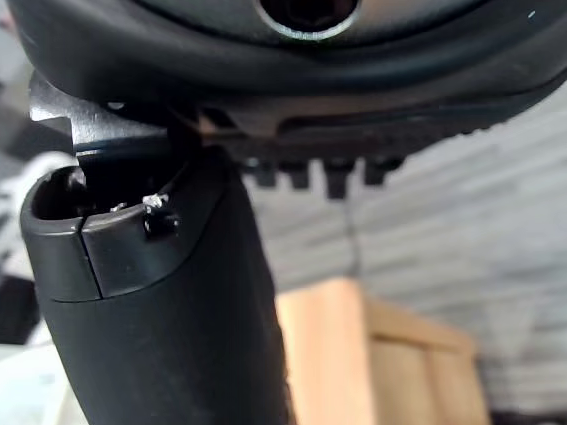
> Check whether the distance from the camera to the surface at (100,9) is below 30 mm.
no
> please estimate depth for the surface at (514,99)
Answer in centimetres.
Around 6.0 cm.
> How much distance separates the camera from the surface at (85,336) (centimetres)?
Roughly 6.0 cm from the viewpoint.
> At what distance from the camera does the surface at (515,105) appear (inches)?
The camera is 2.4 in from the surface at (515,105).
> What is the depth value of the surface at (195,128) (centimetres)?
Close to 6.5 cm.
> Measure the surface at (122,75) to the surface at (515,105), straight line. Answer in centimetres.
Around 7.7 cm, point to point.
